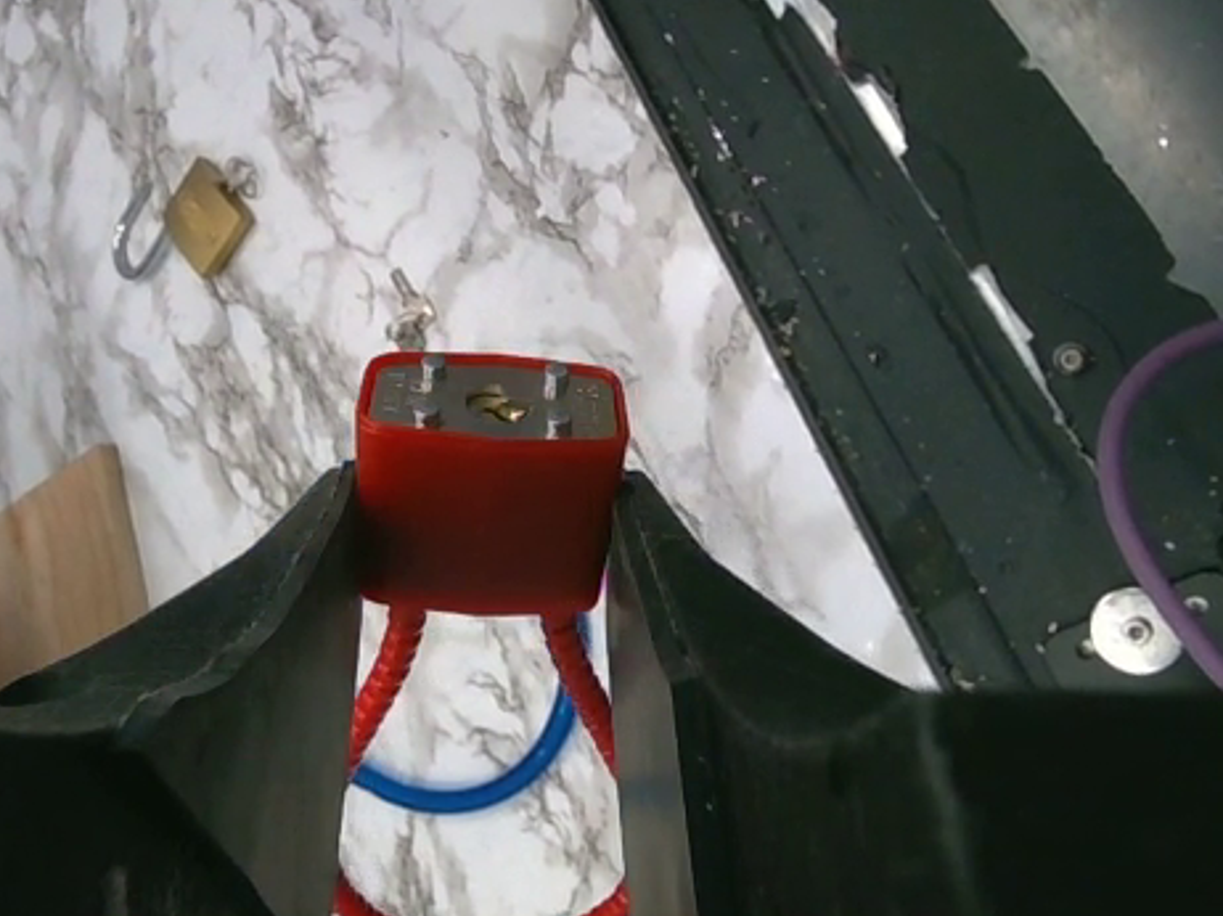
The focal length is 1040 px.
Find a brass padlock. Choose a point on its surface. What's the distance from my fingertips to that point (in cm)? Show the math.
Where the fingertips would meet: at (492, 501), depth: about 14.9 cm
Brass padlock: at (207, 218), depth: about 66.2 cm
Forward = object depth - fingertip depth = 66.2 - 14.9 = 51.3 cm
Right of the fingertips: about -20.4 cm
Down from the fingertips: about -11.6 cm
Total distance = sqrt(forward^2 + right^2 + down^2) = sqrt(51.3^2 + (-20.4)^2 + (-11.6)^2) = 56.4 cm
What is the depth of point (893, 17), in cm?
43.9
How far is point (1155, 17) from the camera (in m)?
0.384
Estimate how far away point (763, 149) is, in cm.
47.0
